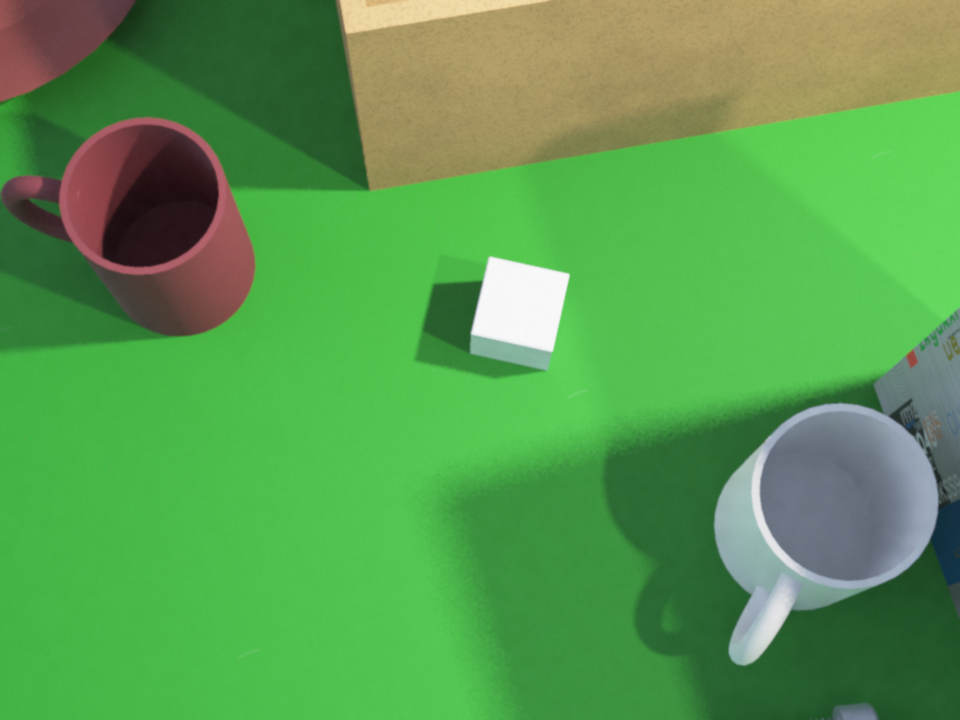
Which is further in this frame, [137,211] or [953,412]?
[137,211]

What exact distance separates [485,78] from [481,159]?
0.300ft

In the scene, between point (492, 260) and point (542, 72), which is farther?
point (492, 260)

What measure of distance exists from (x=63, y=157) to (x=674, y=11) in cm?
30.8

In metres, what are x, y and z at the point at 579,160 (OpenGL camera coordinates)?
(0.048, 0.096, -0.764)

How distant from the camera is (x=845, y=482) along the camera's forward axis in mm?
724

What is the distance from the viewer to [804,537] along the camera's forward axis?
0.717m

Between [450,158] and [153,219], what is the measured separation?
14.3 cm

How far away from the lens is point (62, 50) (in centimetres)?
75.5

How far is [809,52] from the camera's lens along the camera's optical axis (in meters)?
0.693

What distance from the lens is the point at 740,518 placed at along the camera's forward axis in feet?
2.159

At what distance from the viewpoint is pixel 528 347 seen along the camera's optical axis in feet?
2.314

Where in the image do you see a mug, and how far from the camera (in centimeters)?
[822, 515], 72.0 centimeters

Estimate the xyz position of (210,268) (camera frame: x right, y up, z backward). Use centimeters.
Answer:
(-11.4, 3.9, -67.3)

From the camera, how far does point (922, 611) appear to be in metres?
0.714

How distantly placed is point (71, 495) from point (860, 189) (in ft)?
1.299

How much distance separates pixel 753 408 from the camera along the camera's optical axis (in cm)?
73.6

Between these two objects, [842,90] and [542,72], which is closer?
[542,72]
